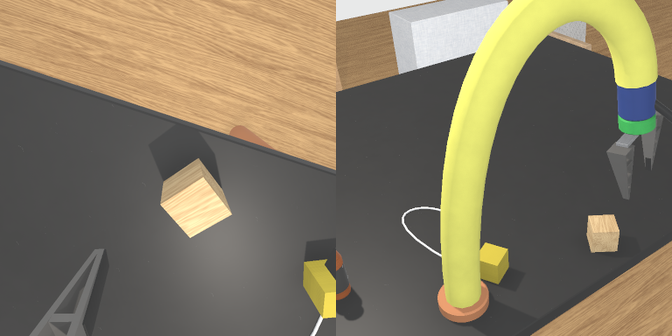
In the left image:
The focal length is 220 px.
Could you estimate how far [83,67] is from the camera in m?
0.941

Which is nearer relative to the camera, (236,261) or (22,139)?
(22,139)

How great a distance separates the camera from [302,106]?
964mm

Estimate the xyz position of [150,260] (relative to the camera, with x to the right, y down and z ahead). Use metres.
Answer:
(-0.026, 0.133, 0.313)

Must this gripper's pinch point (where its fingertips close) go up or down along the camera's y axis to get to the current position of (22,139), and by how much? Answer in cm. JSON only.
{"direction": "up", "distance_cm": 6.9}

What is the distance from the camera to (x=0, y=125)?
24.4 cm

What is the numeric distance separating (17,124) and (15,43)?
95.3 cm

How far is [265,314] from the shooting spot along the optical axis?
348 millimetres

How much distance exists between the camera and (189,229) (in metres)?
0.226

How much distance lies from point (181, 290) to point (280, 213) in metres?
0.191

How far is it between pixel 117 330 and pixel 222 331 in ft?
0.603

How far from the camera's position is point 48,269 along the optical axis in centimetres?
32.9

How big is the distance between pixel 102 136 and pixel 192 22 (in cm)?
83.8

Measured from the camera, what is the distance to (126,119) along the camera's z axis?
23.5 centimetres

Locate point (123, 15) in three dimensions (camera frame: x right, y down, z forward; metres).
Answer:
(-0.177, -0.609, 0.859)

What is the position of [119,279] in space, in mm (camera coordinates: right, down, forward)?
(-74, 170, 331)

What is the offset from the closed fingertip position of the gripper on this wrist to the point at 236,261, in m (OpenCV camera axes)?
(0.077, 0.096, 0.219)

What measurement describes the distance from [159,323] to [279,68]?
99.7 centimetres

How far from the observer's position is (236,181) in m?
0.259

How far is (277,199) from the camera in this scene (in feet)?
0.872

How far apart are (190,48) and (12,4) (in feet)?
2.398
